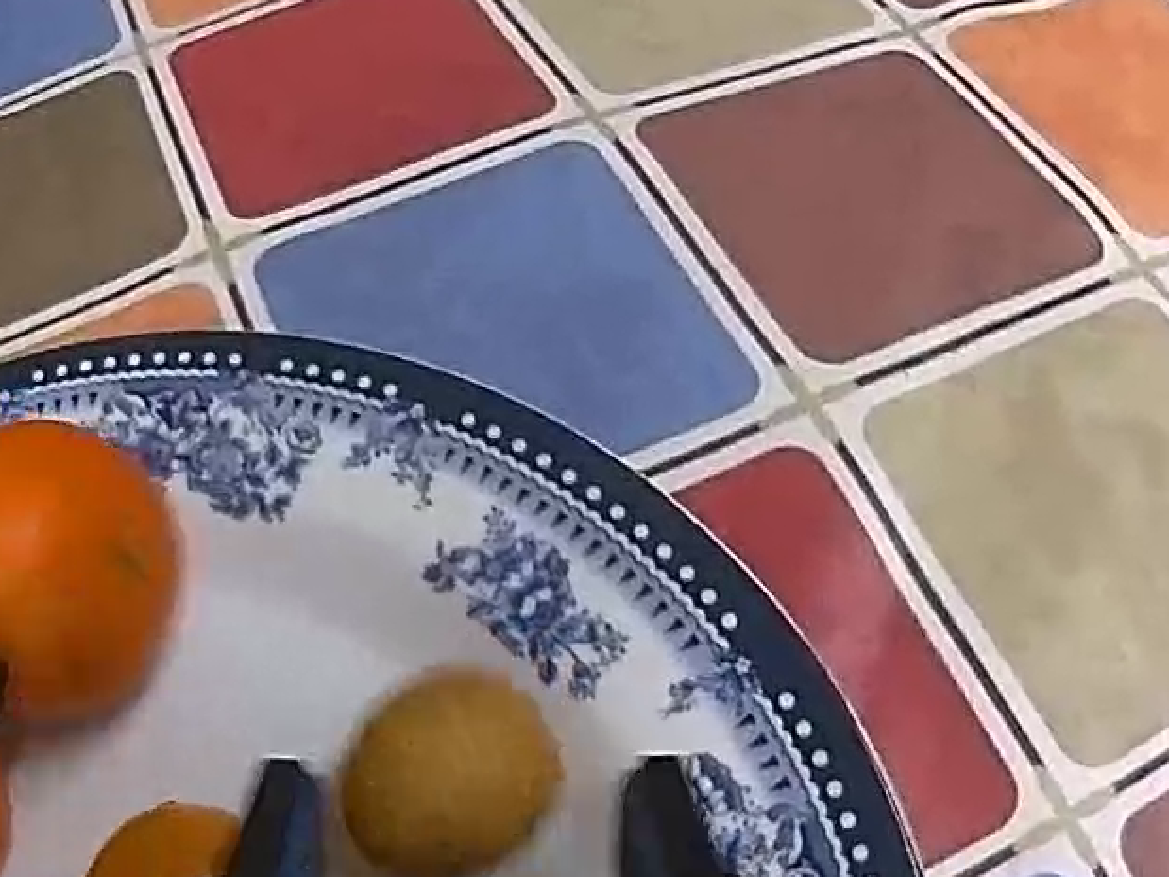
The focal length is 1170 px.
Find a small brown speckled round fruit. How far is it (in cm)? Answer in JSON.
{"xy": [456, 768], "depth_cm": 13.3}
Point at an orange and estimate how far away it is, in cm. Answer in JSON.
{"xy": [36, 547], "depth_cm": 13.1}
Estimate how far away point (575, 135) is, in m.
0.216
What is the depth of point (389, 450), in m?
0.169
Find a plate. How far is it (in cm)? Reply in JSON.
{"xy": [382, 520], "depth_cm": 16.6}
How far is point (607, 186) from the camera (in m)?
0.208
